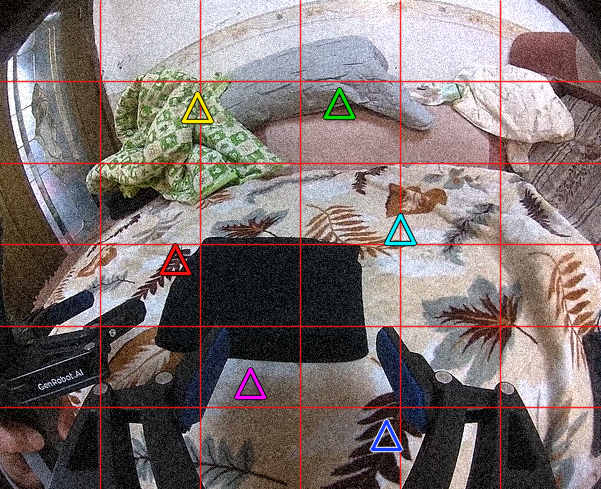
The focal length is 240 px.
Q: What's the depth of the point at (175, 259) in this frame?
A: The estimated depth of the point at (175, 259) from the camera is 0.382 meters.
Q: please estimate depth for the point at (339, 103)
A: The estimated depth of the point at (339, 103) from the camera is 0.531 meters.
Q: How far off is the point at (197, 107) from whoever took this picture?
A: The point at (197, 107) is at a depth of 0.568 meters.
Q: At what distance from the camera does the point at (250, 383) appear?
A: The photo places the point at (250, 383) at a depth of 0.193 meters.
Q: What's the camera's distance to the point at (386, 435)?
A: The point at (386, 435) appears at a camera distance of 0.133 meters.
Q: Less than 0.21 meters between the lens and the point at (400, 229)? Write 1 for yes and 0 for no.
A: 0
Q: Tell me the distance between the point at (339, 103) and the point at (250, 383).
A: A straight line from the point at (339, 103) to the point at (250, 383) would be 0.604 meters long.
